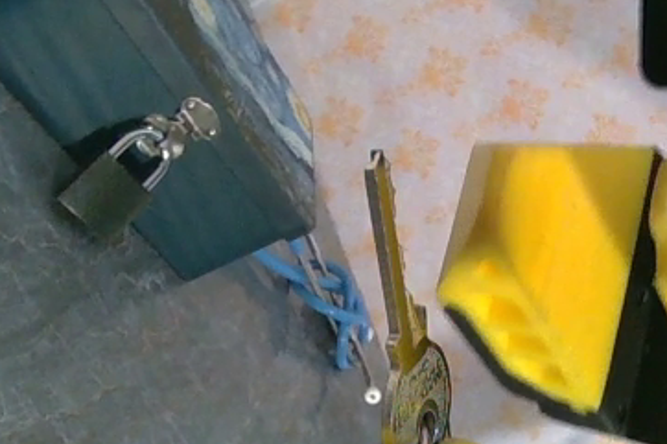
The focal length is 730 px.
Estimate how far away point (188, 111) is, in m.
0.319
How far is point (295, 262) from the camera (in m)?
0.550
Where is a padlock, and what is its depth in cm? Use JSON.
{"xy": [104, 198], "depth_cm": 30.8}
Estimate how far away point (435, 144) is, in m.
0.764
